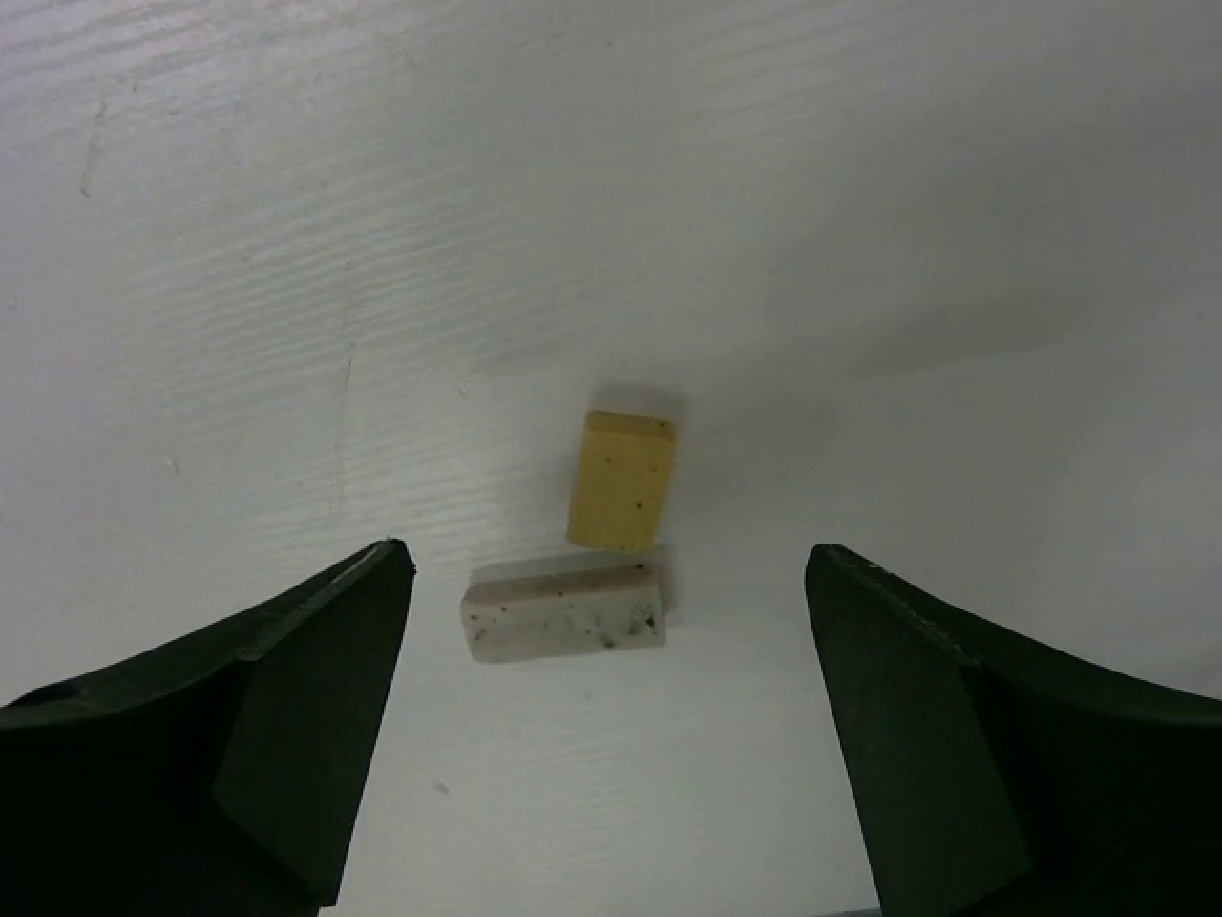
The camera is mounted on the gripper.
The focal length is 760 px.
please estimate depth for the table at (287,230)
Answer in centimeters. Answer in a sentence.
Seen from the camera, the table at (287,230) lies at a depth of 16.6 cm.
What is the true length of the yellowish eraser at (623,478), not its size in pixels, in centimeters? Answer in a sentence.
The length of the yellowish eraser at (623,478) is about 3.4 cm.
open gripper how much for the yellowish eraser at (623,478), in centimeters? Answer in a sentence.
The real-world width of the yellowish eraser at (623,478) is close to 2.2 cm.
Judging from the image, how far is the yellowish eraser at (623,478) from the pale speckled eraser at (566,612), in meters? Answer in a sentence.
Taking depth into account, the yellowish eraser at (623,478) and the pale speckled eraser at (566,612) are 0.042 m apart.
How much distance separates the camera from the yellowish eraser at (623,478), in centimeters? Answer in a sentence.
The yellowish eraser at (623,478) lies at roughly 18.1 cm from the camera.
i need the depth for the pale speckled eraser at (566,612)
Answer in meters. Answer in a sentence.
Looking through the camera, the pale speckled eraser at (566,612) is about 0.198 m away.
